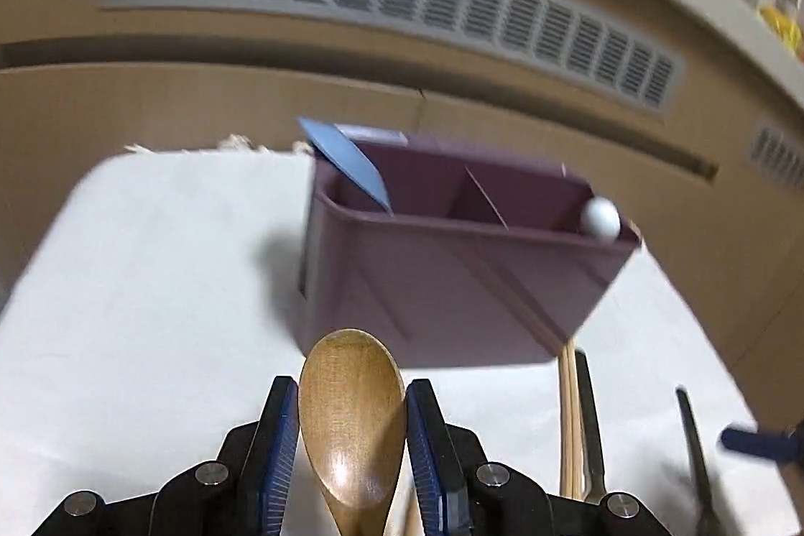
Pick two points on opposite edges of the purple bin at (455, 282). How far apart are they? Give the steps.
Real size ≈ 12.9 cm
Edges: (452, 368), (484, 152)
Apparent size = √((484 - 452)² + (368 - 152)²) = 218 px
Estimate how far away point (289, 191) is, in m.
0.36
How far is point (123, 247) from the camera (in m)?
0.28
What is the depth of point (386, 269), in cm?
19.5
